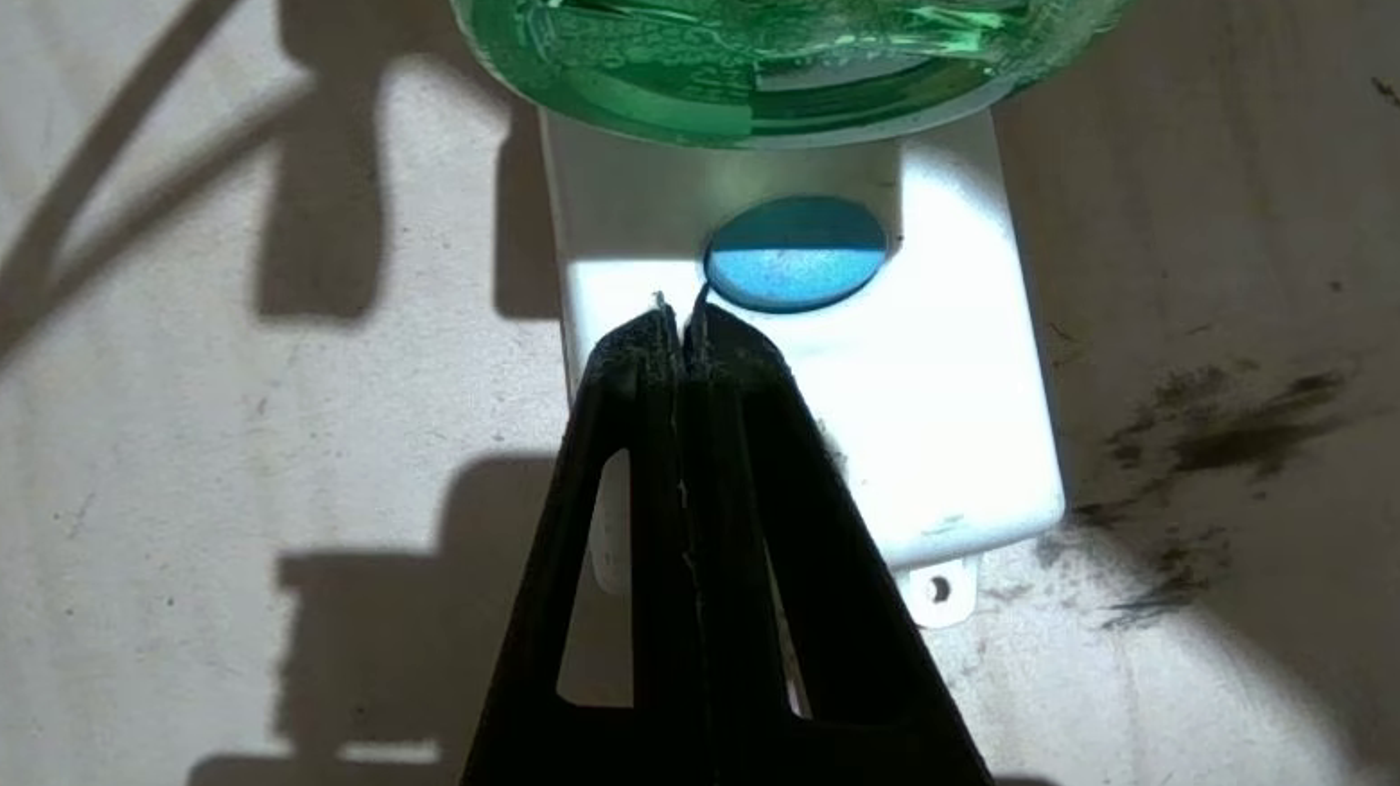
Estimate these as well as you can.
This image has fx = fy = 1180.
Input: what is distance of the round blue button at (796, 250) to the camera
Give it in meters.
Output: approx. 0.134m
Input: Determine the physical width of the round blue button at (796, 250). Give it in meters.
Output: approx. 0.013m
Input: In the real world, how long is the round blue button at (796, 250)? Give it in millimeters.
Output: approx. 21mm
